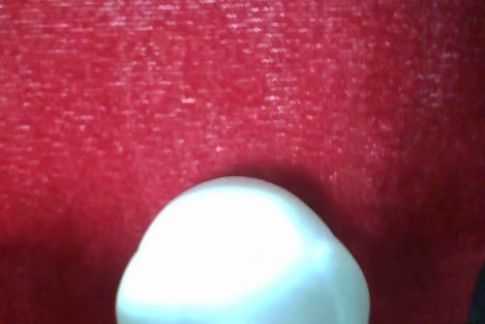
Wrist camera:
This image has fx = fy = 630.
Q1. I need to know whether the bottle is less than 2 in from the hand's fingertips.
[1] No
[2] Yes
A1. 2

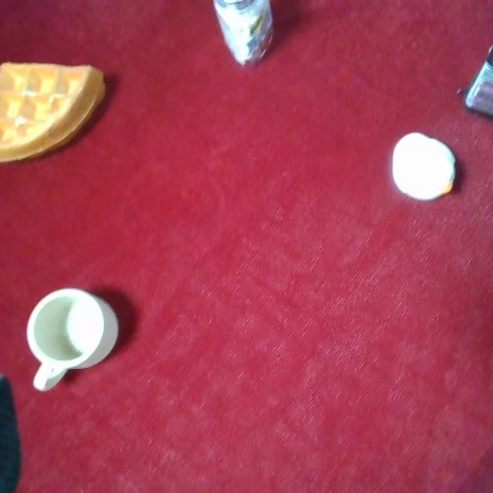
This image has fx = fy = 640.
Q2. I need to know whether the bottle at column 244, row 20 is less than 36 in from the hand's fingertips.
[1] Yes
[2] No
A2. 1

